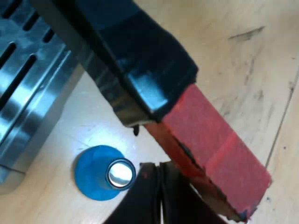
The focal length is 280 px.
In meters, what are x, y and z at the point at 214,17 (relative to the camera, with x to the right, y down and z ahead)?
(0.077, -0.126, 0.355)

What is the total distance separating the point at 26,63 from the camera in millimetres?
207

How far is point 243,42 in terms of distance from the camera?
366mm

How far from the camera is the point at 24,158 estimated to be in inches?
8.28

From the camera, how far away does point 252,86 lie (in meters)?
0.359

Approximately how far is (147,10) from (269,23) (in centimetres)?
18.0

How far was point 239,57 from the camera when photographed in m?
0.359

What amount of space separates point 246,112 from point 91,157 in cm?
19.8

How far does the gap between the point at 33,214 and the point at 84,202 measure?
43 millimetres

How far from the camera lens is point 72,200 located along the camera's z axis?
0.842ft

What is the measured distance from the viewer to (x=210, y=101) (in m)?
0.332

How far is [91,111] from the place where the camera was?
0.906ft

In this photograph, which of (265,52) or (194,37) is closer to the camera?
(194,37)

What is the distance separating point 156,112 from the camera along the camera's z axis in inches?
3.17

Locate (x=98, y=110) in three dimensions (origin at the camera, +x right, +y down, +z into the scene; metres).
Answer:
(-0.054, -0.009, 0.279)

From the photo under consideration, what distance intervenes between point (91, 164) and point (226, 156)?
179 mm

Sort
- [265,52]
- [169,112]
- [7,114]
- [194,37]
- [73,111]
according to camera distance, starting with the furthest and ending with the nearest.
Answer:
[265,52] > [194,37] > [73,111] > [7,114] > [169,112]

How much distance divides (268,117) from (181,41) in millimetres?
147

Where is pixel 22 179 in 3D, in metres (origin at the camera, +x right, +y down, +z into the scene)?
(-0.104, 0.048, 0.228)

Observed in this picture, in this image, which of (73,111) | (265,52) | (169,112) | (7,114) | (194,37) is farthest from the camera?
(265,52)

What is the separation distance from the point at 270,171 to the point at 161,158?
0.474ft

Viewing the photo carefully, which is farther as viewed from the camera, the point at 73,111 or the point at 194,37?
the point at 194,37

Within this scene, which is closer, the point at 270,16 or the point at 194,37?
the point at 194,37
